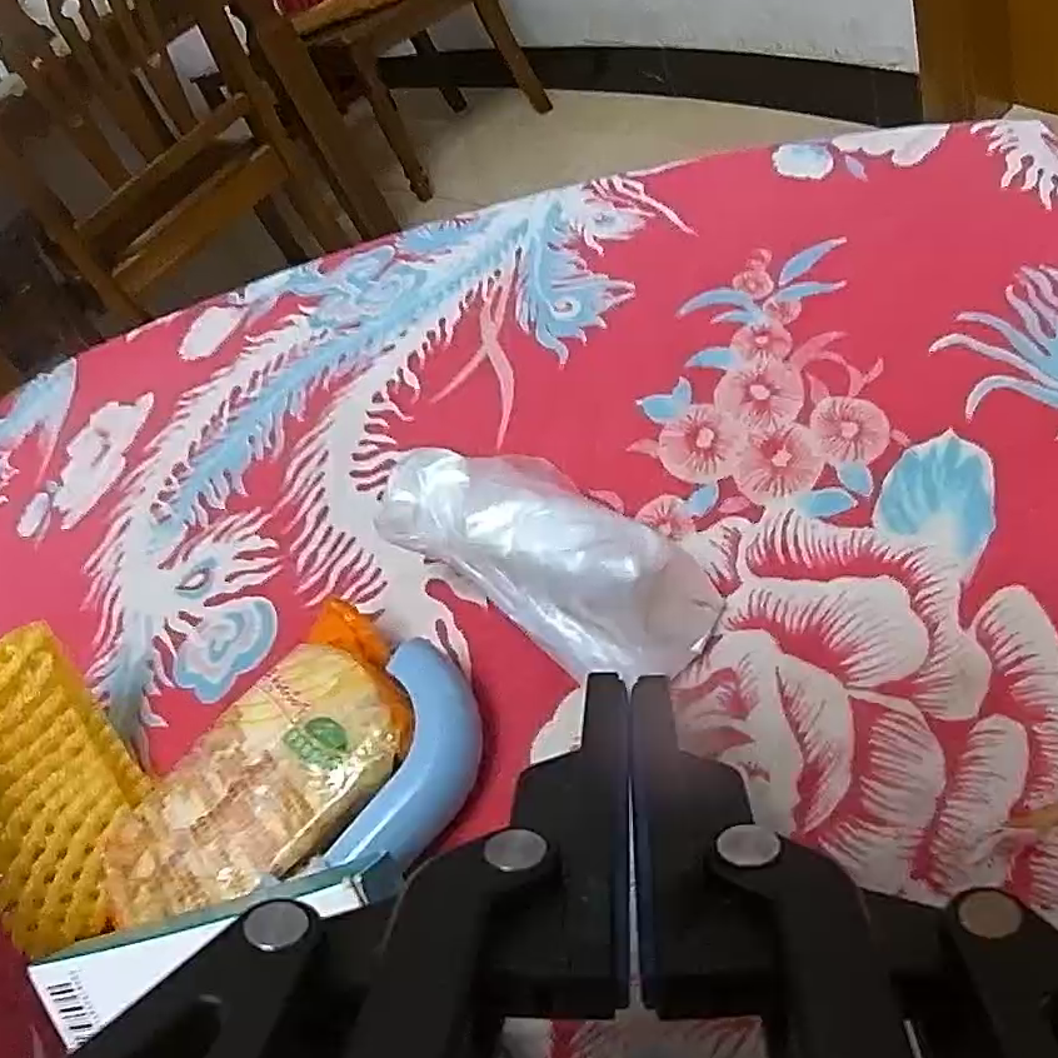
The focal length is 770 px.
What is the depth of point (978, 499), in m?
0.159
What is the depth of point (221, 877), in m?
0.129
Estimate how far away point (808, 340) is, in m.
0.203
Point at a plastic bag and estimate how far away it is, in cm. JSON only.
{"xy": [599, 588], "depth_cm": 14.9}
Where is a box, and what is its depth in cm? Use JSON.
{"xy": [99, 977], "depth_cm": 9.9}
